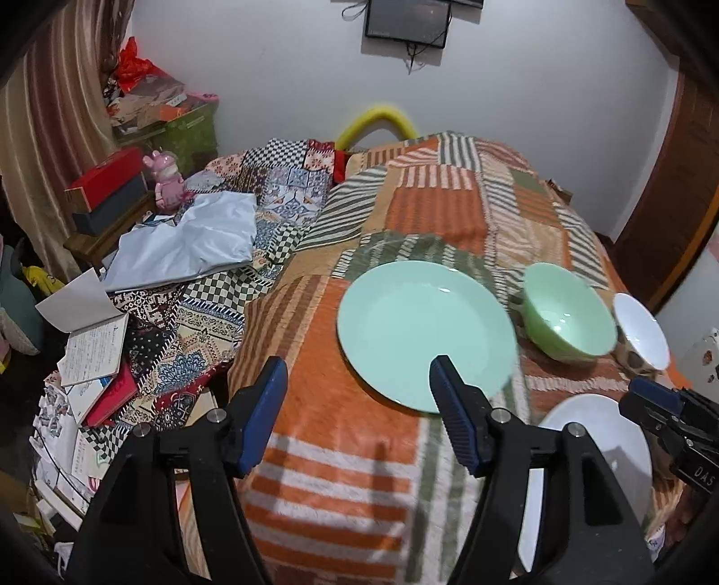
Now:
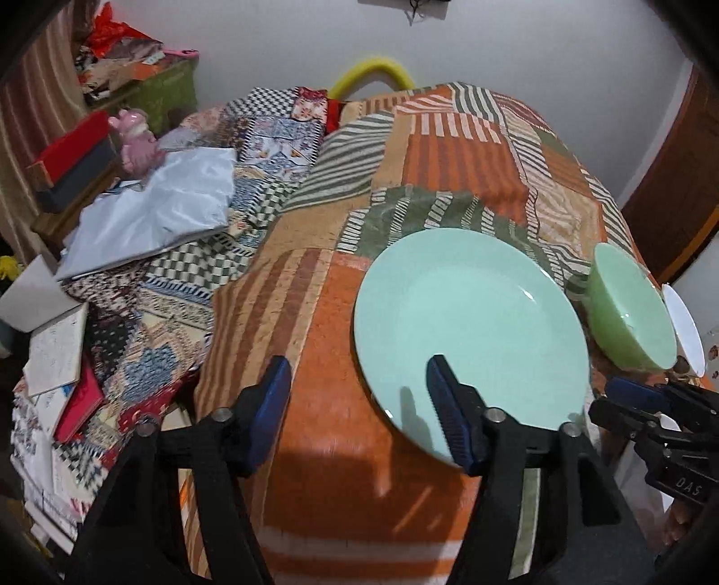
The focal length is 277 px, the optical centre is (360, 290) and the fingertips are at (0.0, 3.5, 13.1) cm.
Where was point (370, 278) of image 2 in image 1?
[350, 292]
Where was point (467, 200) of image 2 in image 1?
[430, 240]
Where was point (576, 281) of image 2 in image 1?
[519, 295]
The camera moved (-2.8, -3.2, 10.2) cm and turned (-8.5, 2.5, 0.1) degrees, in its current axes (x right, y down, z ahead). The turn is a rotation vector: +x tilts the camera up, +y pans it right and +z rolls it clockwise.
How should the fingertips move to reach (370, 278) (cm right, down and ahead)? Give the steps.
Same point in image 1: (350, 292)
Lens distortion: small
Corrected for the turn = (350, 292) rotated by (8.5, -2.5, -0.1) degrees = (338, 251)
Parallax in x = 338 − 370 = -32 px
Pixels from centre = 338 − 360 = -22 px
Depth = (focal length × move right − pixels from centre × move ahead) ÷ parallax = (277 × (-2.8) − (-22) × 10.2) ÷ (-32) = (-775.6 − (-224.4)) ÷ (-32) = -551.2 ÷ (-32) = 17.2 cm
Right of the camera = (x − centre x) × depth ÷ focal length = (370 − 360) × 17.2 ÷ 277 = 0.6 cm
Down from the camera = (y − centre y) × depth ÷ focal length = (278 − 290) × 17.2 ÷ 277 = -0.7 cm
From the fingertips = (right, down, depth) − fingertips = (0.6, -0.7, 17.2) − (0.0, 3.5, 13.1) = (0.6, -4.2, 4.1) cm
Between the fingers? no
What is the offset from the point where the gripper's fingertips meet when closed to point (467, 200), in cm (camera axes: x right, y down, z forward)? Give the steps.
Same point in image 1: (430, 240)
Lens distortion: too large to triangulate
Depth ≈ 25.9 cm
Right of the camera ≈ 11.0 cm
Down from the camera ≈ -9.2 cm
From the fingertips = (right, down, depth) − fingertips = (11.0, -9.2, 25.9) − (0.0, 3.5, 13.1) = (11.0, -12.7, 12.8) cm
Between the fingers? no
